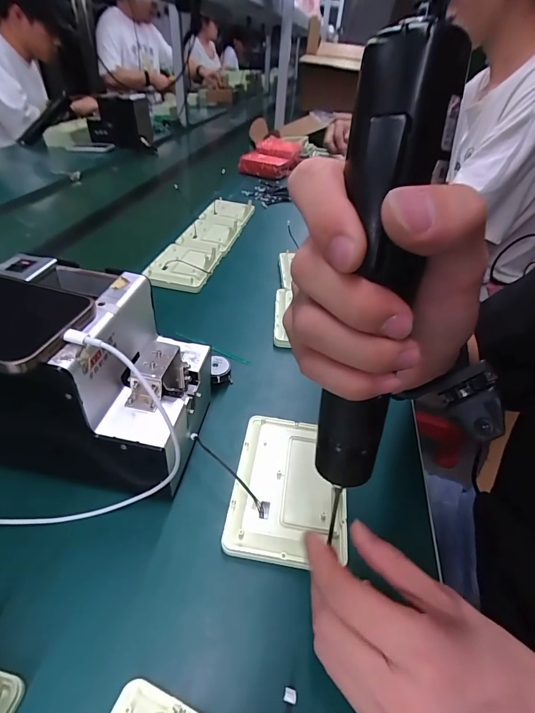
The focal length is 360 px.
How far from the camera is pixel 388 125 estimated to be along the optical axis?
0.407 feet

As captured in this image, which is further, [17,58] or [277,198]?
[17,58]

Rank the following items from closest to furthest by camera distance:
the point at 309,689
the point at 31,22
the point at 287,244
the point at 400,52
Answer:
1. the point at 400,52
2. the point at 309,689
3. the point at 287,244
4. the point at 31,22

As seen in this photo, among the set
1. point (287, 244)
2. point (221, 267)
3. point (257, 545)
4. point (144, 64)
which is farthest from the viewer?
point (144, 64)

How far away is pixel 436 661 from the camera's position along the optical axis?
0.530 ft

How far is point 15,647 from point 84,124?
4.787 feet

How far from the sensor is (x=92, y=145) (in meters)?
1.20

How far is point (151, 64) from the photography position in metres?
2.05

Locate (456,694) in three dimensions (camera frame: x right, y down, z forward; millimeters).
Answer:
(83, 148, 156)

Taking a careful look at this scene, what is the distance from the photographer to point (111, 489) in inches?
12.11

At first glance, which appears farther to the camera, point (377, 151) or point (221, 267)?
point (221, 267)

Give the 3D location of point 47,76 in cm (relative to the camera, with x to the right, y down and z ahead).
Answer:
(-91.6, -116.7, 149.1)

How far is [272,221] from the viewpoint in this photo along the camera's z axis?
36.13 inches

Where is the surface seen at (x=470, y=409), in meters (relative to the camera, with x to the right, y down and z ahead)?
(0.126, 0.033, 0.222)

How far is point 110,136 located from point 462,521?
57.19 inches

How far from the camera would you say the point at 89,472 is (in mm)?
314

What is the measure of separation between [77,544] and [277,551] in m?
0.16

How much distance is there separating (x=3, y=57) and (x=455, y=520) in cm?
179.7

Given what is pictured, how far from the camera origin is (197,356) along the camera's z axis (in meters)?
0.34

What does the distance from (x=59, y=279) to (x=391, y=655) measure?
1.174ft

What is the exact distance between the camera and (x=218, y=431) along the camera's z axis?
0.38m

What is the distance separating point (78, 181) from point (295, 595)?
1.10 m

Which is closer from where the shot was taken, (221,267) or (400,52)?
(400,52)
